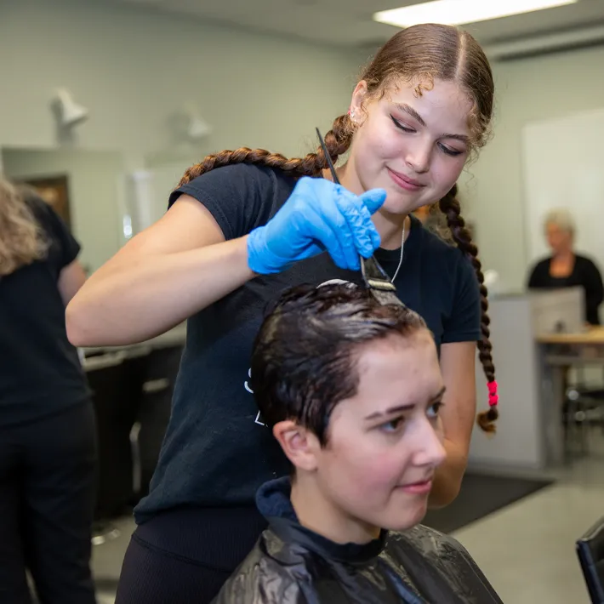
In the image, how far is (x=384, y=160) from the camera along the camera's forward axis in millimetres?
1087

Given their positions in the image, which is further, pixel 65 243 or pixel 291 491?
pixel 65 243

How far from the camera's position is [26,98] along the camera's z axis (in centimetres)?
427

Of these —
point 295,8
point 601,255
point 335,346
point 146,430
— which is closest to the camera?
point 335,346

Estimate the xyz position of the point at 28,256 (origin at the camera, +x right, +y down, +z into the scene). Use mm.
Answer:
(-651, -108, 2041)

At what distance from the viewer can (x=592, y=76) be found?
630cm

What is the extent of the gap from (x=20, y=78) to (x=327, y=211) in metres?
3.75

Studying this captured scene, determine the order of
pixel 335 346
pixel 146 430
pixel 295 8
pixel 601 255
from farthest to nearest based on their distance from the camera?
pixel 601 255 > pixel 295 8 > pixel 146 430 > pixel 335 346

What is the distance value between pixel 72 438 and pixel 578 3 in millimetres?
4587

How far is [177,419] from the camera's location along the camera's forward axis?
1144mm

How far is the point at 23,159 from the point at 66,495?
2526mm

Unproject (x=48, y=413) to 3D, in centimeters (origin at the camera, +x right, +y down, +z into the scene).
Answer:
(-62, 27, 208)

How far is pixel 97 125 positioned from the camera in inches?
182

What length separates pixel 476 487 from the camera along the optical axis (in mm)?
4254

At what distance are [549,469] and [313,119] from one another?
3019mm

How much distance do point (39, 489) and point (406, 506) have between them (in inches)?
54.1

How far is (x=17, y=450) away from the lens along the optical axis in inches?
80.0

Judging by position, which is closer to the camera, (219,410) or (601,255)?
(219,410)

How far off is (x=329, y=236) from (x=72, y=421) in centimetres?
139

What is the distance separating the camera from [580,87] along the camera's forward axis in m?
6.37

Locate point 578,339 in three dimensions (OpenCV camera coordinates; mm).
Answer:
(1433, 191, 4438)

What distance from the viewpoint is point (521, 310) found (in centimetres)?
447
